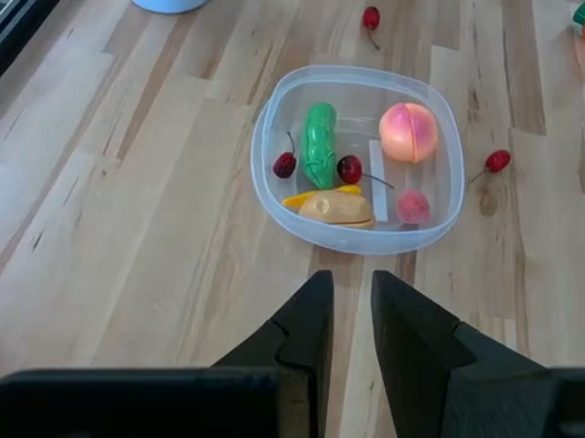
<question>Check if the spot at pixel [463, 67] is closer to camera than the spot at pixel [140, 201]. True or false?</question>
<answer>False.</answer>
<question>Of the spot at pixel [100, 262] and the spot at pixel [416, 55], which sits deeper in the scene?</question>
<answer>The spot at pixel [416, 55] is farther.</answer>
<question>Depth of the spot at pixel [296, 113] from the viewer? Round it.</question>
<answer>Depth: 37 cm.</answer>
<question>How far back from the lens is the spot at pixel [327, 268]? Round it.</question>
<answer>32 cm from the camera.</answer>
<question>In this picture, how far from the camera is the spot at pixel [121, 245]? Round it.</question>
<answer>32 cm.</answer>
